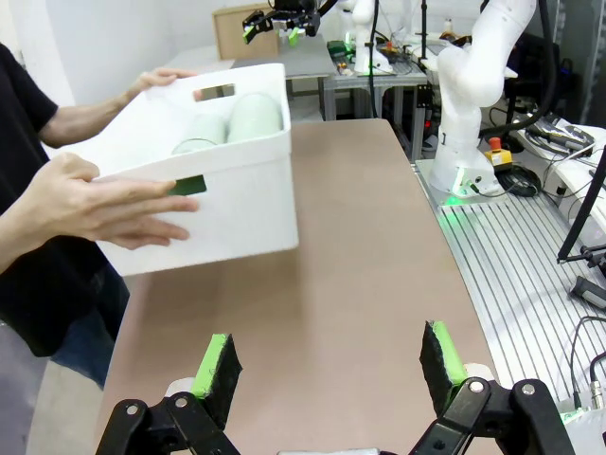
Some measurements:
Looking through the camera, the surface at (272, 404) is about 43 cm away.
The surface at (200, 389) appears at a camera distance of 10 cm.
The camera is separated from the surface at (533, 418) by 7 cm.
From the viewpoint, the surface at (562, 127) is farther than the surface at (464, 316) by approximately 50 cm.
Seen from the camera, the surface at (436, 39) lies at a depth of 245 cm.
